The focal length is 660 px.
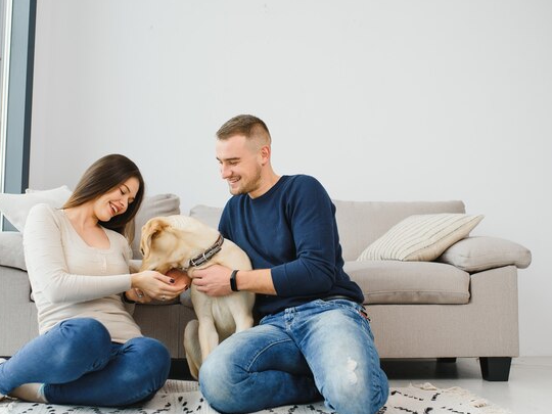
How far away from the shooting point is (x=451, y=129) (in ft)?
12.5

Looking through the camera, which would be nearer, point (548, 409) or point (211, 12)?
point (548, 409)

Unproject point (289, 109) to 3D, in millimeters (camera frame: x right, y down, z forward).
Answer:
(79, -558, 3796)

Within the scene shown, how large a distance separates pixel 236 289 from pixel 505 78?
2.50 m

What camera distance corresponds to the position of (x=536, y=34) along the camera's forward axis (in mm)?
3829

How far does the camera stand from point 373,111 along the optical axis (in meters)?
3.81

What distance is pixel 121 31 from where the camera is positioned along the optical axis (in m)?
3.78

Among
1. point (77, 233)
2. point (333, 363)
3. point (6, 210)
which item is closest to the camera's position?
point (333, 363)

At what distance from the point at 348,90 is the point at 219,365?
2.32m

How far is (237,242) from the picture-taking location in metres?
2.22

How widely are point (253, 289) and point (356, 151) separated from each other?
76.3 inches

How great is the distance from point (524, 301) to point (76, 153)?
2.67m

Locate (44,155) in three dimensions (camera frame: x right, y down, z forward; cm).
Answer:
(-132, -29, 374)

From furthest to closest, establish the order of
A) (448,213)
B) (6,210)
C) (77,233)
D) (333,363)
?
(448,213)
(6,210)
(77,233)
(333,363)

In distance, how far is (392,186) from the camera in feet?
12.4

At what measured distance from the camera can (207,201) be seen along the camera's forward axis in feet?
12.3

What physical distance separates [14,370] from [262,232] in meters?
0.85

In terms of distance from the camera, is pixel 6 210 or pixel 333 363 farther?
pixel 6 210

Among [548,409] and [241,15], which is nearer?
[548,409]

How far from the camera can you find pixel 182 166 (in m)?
3.77

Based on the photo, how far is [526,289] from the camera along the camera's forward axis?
3730 mm

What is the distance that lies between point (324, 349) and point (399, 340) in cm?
91

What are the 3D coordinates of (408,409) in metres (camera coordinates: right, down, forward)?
(0.41, 0.63, 2.07)
